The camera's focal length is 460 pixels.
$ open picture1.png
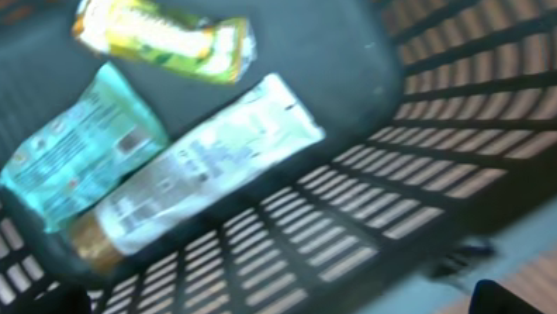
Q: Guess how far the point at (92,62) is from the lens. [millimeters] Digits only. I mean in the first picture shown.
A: 390
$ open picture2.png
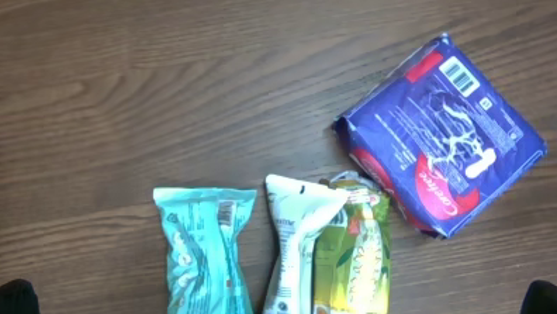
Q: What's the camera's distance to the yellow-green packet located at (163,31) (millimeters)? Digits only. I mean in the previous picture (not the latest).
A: 348
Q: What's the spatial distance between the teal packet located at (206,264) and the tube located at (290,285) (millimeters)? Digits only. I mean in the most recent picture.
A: 74
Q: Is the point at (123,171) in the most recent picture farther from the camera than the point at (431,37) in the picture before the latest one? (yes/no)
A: Yes.
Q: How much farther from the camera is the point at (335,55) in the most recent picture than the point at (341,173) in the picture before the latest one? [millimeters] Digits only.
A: 81
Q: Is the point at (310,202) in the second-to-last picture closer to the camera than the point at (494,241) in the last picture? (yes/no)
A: Yes.
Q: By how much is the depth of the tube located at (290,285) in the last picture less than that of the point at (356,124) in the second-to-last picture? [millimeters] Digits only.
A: 72
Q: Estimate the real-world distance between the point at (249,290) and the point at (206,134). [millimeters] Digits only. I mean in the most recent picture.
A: 145
